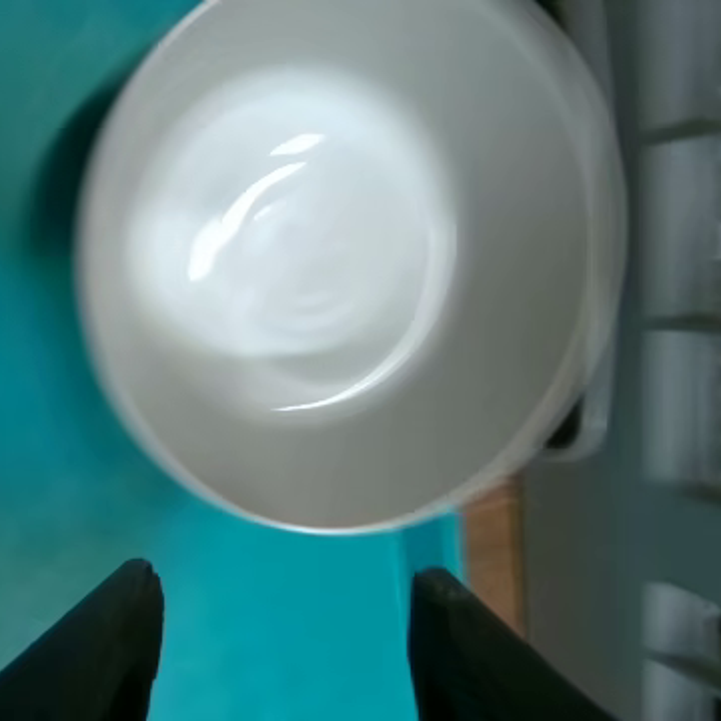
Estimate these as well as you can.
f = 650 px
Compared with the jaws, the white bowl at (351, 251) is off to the right.
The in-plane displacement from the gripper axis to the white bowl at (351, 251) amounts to 0.018 metres right and 0.022 metres up.
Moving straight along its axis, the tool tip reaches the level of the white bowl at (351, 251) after 0.101 metres.
